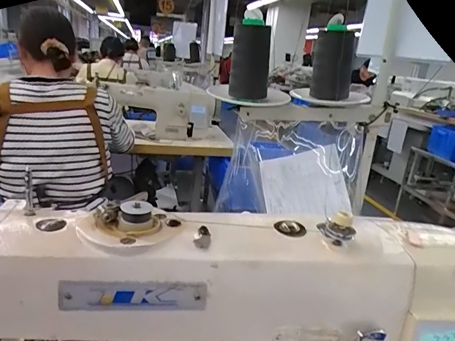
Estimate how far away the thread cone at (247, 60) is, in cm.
53.8
